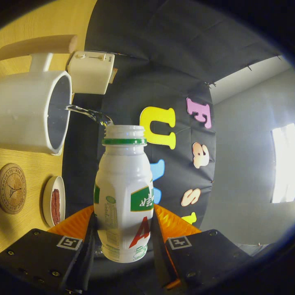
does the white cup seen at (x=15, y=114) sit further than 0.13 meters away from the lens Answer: no
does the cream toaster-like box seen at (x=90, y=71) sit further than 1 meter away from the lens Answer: no
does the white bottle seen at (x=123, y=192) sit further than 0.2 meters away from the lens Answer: no
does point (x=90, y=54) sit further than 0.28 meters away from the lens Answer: yes
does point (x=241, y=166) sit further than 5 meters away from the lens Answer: no
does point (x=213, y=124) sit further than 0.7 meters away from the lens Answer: yes
